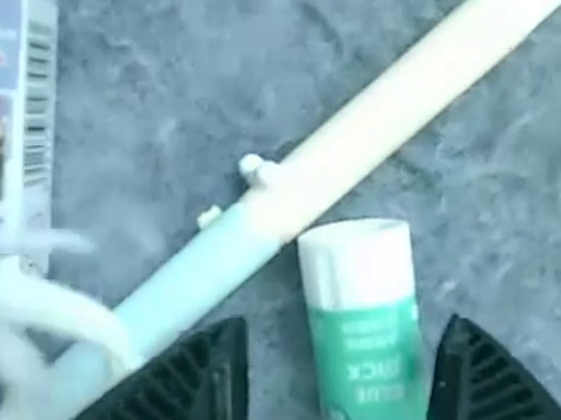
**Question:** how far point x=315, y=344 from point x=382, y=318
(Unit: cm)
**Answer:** roughly 1.4 cm

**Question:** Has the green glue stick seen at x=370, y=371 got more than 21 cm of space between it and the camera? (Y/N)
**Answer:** N

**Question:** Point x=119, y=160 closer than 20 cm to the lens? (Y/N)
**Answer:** Y

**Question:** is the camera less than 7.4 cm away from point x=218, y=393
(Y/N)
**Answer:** N

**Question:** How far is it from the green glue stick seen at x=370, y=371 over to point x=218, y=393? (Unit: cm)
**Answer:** roughly 2.6 cm

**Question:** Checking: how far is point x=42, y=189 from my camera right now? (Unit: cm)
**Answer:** roughly 13.0 cm

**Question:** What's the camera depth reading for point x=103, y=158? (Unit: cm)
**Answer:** roughly 13.6 cm

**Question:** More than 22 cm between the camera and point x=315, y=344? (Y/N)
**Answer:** N

